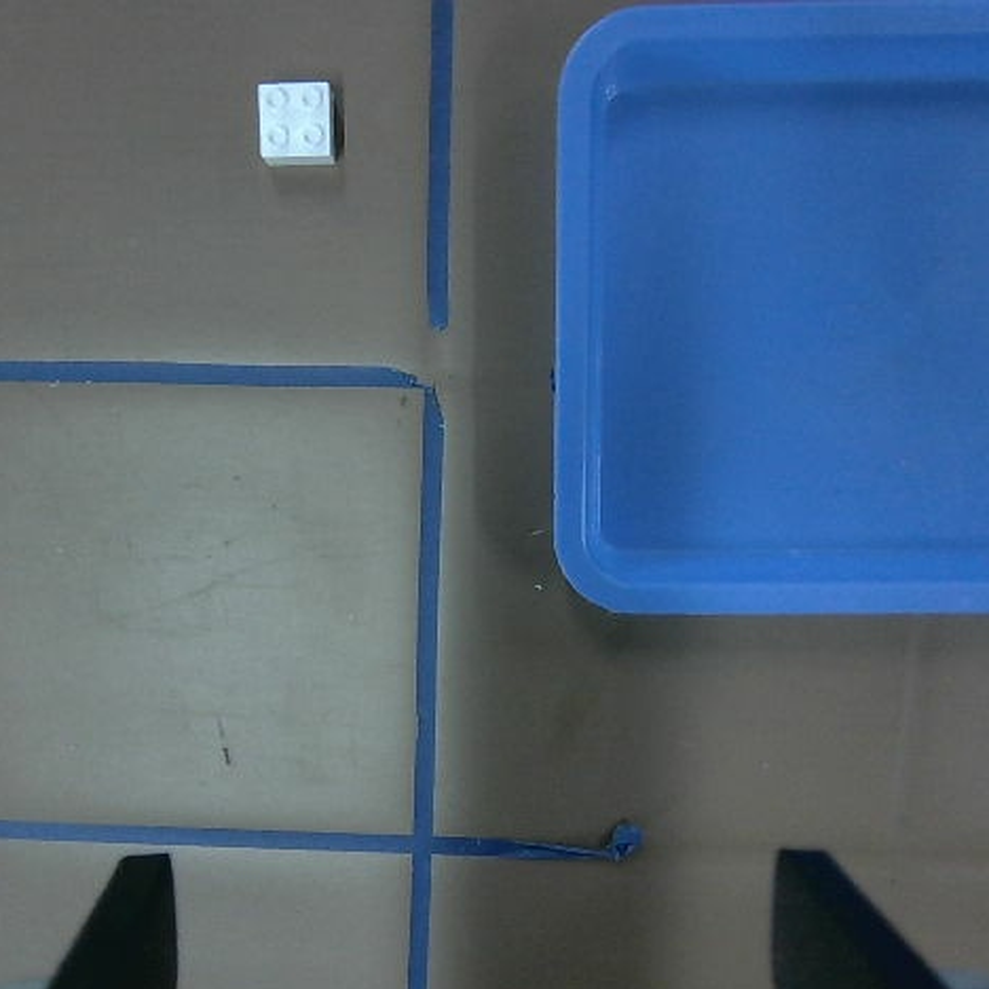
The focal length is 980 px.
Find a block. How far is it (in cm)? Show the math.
Position in the image: (296, 123)
Opposite edges: (298, 81), (301, 165)
Size in the image = sqrt((301 - 298)^2 + (165 - 81)^2) = 84 px
Actual size ≈ 3.7 cm
Distance from the camera = focal length * actual size / size in the image = 980 * 3.7 / 84 = 43.2 cm
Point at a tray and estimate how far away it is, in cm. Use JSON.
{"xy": [820, 318], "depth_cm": 45.8}
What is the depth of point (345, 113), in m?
0.457
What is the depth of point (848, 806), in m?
0.493
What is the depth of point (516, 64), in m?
0.450
